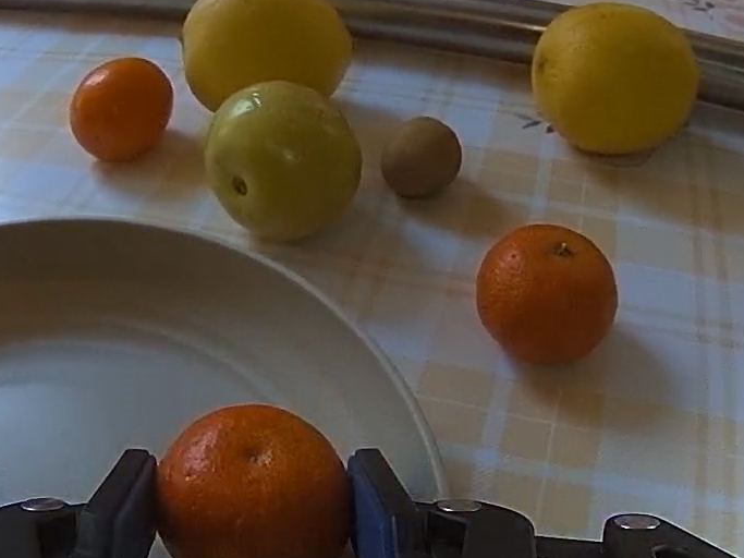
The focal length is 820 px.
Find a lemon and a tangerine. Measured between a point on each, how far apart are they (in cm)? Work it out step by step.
Lemon: at (613, 70), depth ≈ 24.3 cm
Tangerine: at (547, 287), depth ≈ 19.3 cm
Gap across the image ≈ 8.4 cm
Depth gap = 24.3 - 19.3 = 5.0 cm
Straight-line distance = sqrt(gap across the image^2 + depth gap^2) = sqrt(8.4^2 + 5.0^2) = 9.8 cm
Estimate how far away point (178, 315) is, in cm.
21.6
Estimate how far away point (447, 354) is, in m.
0.215
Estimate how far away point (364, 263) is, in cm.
24.5
